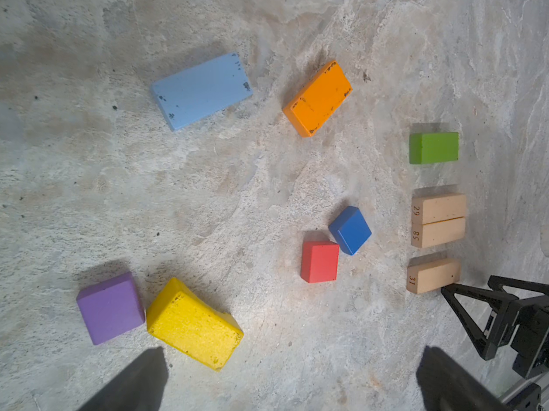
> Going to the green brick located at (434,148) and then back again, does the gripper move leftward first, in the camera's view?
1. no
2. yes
1
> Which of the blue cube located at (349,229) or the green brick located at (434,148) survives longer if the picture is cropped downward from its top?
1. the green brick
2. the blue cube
2
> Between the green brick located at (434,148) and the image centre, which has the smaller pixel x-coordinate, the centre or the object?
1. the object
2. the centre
2
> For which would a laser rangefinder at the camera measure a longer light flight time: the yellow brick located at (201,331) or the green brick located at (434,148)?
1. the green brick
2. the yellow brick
1
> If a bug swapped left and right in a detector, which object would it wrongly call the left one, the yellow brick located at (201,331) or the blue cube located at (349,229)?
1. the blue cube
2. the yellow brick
1
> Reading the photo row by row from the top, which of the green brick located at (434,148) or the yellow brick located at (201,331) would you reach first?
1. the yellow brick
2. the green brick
2
